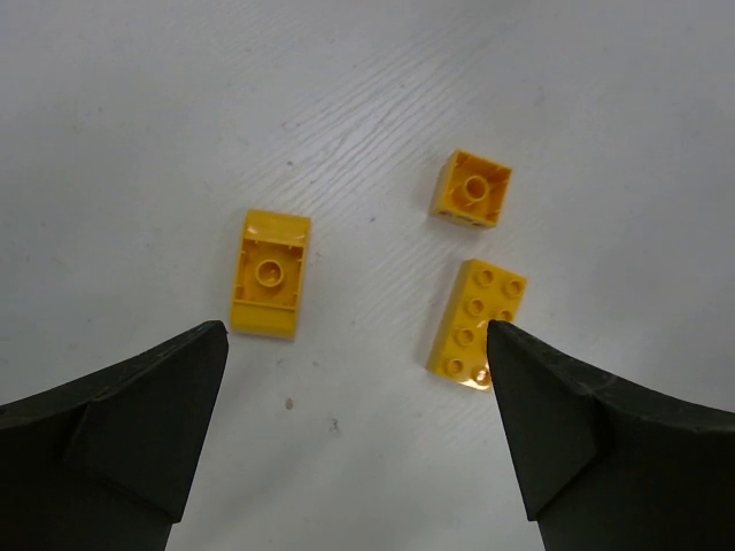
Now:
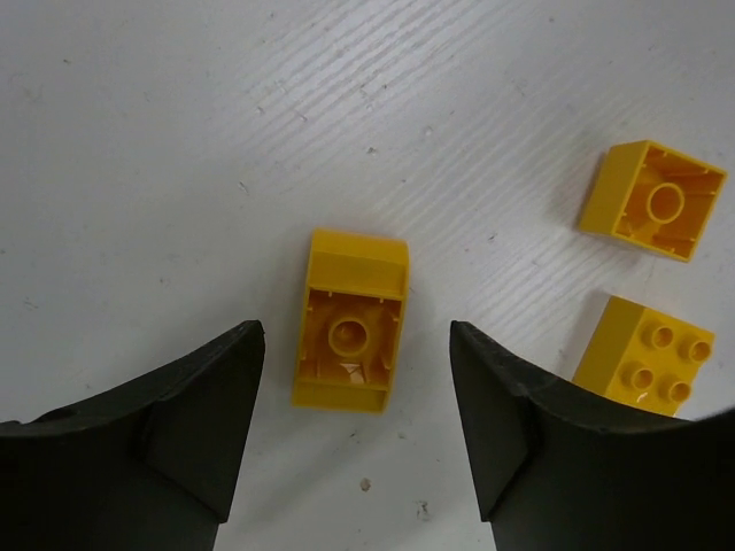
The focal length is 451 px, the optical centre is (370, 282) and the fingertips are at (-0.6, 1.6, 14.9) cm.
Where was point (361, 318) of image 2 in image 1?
[277, 260]
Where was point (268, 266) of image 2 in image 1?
[219, 235]
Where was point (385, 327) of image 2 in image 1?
[293, 267]
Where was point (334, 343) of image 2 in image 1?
[259, 276]
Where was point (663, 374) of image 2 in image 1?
[491, 304]
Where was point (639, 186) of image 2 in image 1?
[456, 177]
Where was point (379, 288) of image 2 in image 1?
[289, 239]
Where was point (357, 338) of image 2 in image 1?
[275, 273]
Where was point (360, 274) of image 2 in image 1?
[276, 231]
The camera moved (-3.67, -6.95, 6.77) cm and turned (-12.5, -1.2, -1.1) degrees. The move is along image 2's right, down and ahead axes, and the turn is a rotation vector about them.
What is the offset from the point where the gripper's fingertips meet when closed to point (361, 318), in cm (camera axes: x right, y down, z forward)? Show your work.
Same point in image 1: (277, 260)
Lens distortion: small
With the camera's turn undone = (277, 260) rotated by (12.5, 1.2, 1.1) degrees = (285, 157)
Shift in y = 157 - 318 = -161 px
Pixels from centre = 157 - 282 = -125 px
Depth = (focal length * move down - pixels from centre * move ahead) / shift = (451 * (-6.95) - (-125) * 6.77) / (-161) = (-3134.45 - (-846.25)) / (-161) = -2288.2 / (-161) = 14.2 cm
Right of the camera = (x - centre x) * depth / focal length = (361 - 370) * 14.2 / 451 = -0.3 cm
Down from the camera = (y - centre y) * depth / focal length = (318 - 282) * 14.2 / 451 = 1.1 cm
From the fingertips = (right, down, depth) - fingertips = (-0.3, 1.1, 14.2) - (-0.6, 1.6, 14.9) = (0.3, -0.5, -0.7) cm
Would closing now pinch that exact spot? yes
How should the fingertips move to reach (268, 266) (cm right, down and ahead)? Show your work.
Same point in image 1: (219, 235)
Lens distortion: small
With the camera's turn undone = (219, 235) rotated by (12.5, 1.2, 1.1) degrees = (224, 129)
Shift in y = 129 - 266 = -137 px
Pixels from centre = 129 - 282 = -153 px
Depth = (focal length * move down - pixels from centre * move ahead) / shift = (451 * (-6.95) - (-153) * 6.77) / (-137) = (-3134.45 - (-1035.81)) / (-137) = -2098.64 / (-137) = 15.3 cm
Right of the camera = (x - centre x) * depth / focal length = (268 - 370) * 15.3 / 451 = -3.5 cm
Down from the camera = (y - centre y) * depth / focal length = (266 - 282) * 15.3 / 451 = -0.5 cm
From the fingertips = (right, down, depth) - fingertips = (-3.5, -0.5, 15.3) - (-0.6, 1.6, 14.9) = (-2.9, -2.1, 0.4) cm
Would closing now pinch that exact spot? no
